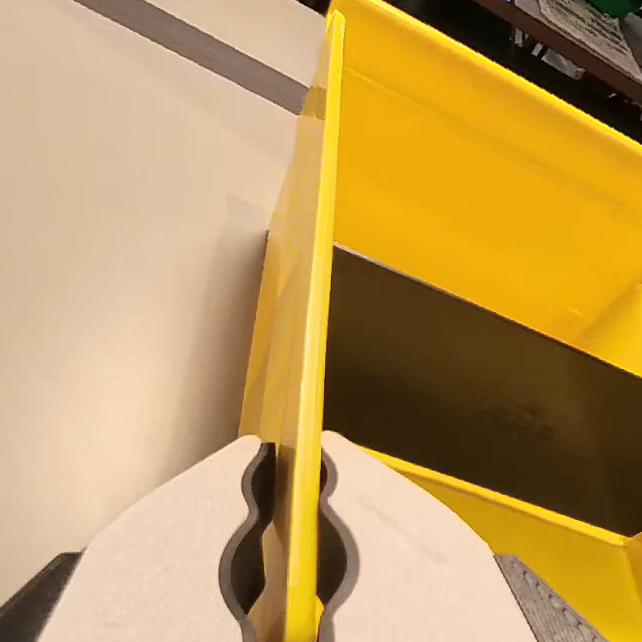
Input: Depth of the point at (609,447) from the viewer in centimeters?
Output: ~24.8 centimetres
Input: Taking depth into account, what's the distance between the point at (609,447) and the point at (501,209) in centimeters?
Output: ~13.6 centimetres
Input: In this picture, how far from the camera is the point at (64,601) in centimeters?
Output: ~7.9 centimetres
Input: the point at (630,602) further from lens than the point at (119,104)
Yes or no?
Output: No
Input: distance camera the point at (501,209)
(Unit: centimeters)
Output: ~34.1 centimetres
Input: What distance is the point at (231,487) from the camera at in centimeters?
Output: ~10.6 centimetres
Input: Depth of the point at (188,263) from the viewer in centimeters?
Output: ~30.1 centimetres
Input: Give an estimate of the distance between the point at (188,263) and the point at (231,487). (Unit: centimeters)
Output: ~20.6 centimetres
